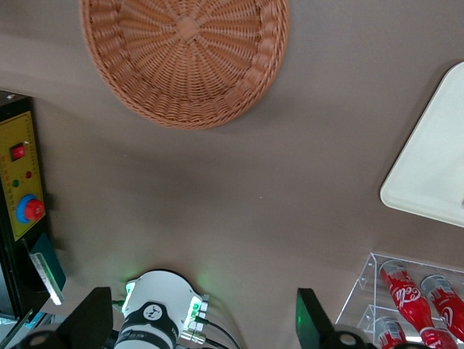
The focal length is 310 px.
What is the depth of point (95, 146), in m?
0.603
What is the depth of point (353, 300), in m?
0.715
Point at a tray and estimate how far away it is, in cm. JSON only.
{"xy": [439, 171], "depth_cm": 55.2}
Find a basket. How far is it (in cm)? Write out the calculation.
Pixel: (184, 55)
Opposite edges: (94, 61), (281, 61)
Span in pixels = 281 − 94 = 187 px
Physical span ≈ 28.0 cm
Distance from the camera = focal length × physical span ÷ span in pixels = 310 × 28.0 ÷ 187 = 46.4 cm
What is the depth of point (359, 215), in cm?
61.5
